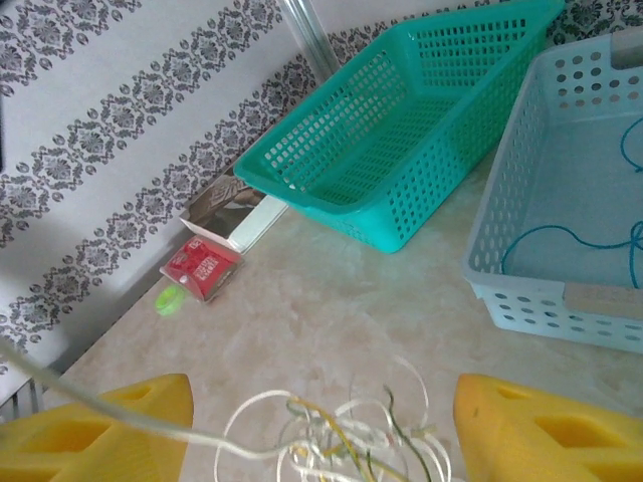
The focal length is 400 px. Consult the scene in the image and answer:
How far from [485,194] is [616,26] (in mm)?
308

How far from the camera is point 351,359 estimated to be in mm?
361

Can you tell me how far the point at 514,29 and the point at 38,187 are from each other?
65.4cm

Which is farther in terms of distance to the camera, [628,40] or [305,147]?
[305,147]

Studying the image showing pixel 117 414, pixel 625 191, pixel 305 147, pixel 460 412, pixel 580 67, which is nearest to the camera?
pixel 117 414

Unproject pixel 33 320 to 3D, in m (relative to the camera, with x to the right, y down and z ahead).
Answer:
(-0.434, 0.114, 0.589)

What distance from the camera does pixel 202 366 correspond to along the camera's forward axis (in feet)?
1.469

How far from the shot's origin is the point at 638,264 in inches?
11.56

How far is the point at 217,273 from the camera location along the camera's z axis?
544mm

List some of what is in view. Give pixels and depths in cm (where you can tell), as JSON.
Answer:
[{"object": "cables", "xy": [347, 442]}, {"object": "blue wire", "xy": [577, 238]}, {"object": "red box", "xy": [201, 269], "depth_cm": 57.0}]

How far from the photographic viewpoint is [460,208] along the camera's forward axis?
0.422m

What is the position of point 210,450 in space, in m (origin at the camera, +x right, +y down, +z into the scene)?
(-0.104, 0.191, 0.365)

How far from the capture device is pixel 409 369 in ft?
1.079

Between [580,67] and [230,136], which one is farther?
[230,136]

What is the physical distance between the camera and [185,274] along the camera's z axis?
0.578 m

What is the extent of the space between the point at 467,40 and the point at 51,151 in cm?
58.7

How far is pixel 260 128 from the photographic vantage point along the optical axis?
74.3 centimetres

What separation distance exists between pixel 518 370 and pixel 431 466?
0.307ft
